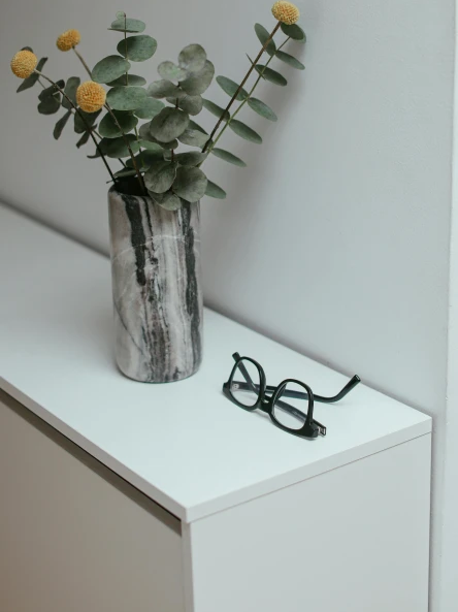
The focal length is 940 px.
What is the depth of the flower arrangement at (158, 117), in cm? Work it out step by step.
Endpoints: (11, 67), (303, 67)
Actual size ≈ 32.7 cm
Size in pixels = 303 - 11 = 292 px
Depth = focal length · actual size / size in pixels = 940 · 32.7 / 292 = 105.3 cm
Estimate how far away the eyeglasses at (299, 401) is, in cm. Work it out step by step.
Endpoints: (232, 357), (360, 381)
Actual size ≈ 15.0 cm
Size in pixels = √((360 - 232)² + (381 - 357)²) = 130 px
Depth = focal length · actual size / size in pixels = 940 · 15.0 / 130 = 108.5 cm
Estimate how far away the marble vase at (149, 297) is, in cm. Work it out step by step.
Endpoints: (148, 196), (154, 383)
Actual size ≈ 21.8 cm
Size in pixels = √((154 - 148)² + (383 - 196)²) = 187 px
Depth = focal length · actual size / size in pixels = 940 · 21.8 / 187 = 109.6 cm
